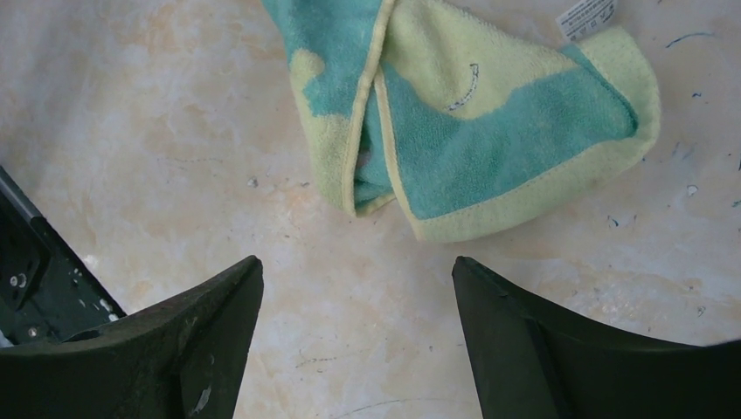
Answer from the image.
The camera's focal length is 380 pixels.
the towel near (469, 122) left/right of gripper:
right
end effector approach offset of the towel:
8 centimeters
